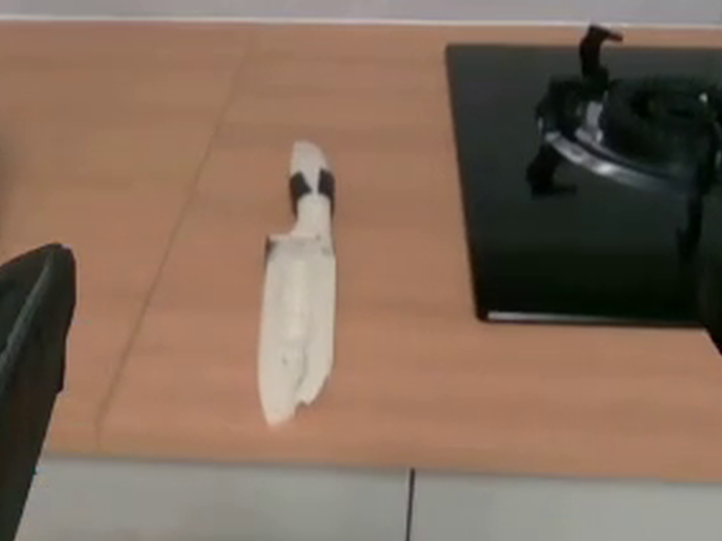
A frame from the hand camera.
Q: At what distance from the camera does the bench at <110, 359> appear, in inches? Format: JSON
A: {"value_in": 17.1}
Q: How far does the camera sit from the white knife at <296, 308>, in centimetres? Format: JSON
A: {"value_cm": 45.0}
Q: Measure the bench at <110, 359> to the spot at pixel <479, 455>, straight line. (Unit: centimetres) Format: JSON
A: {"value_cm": 19.6}
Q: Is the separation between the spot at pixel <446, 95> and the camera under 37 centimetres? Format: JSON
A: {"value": false}
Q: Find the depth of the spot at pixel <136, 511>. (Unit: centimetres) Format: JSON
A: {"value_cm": 46.0}
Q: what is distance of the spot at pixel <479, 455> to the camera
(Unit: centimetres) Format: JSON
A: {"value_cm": 39.9}
